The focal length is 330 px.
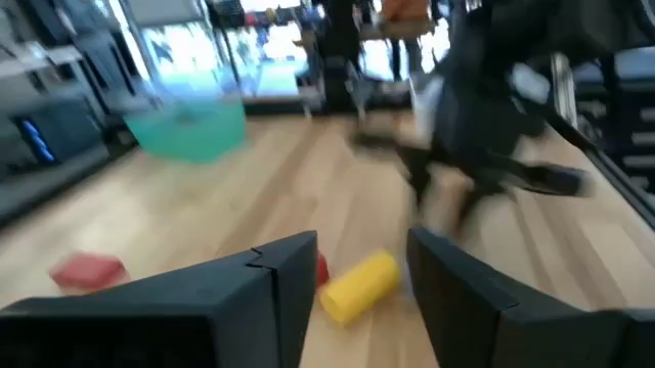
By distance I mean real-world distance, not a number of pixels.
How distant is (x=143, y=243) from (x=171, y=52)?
443.1 cm

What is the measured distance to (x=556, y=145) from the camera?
0.456 metres

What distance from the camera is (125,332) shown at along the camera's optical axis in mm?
35

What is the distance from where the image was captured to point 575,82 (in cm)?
52.2

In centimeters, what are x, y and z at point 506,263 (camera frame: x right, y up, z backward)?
(15.2, -6.6, -28.6)

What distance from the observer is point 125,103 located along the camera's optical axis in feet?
12.519

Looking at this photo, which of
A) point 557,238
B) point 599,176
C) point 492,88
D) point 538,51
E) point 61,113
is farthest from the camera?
point 61,113

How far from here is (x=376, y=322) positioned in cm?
25.2

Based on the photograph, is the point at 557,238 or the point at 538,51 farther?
the point at 557,238

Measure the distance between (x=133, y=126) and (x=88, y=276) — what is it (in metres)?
0.343

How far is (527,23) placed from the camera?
199mm

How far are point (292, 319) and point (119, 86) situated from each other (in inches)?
181.93

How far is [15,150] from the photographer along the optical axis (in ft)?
9.234

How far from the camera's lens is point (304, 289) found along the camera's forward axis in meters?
0.082

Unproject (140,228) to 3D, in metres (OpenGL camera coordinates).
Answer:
(-0.233, -0.050, -0.403)

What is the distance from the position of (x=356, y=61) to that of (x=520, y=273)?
46.6 centimetres

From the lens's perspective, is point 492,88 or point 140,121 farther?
point 140,121

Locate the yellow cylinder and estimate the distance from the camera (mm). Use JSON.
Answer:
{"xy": [359, 286], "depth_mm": 250}
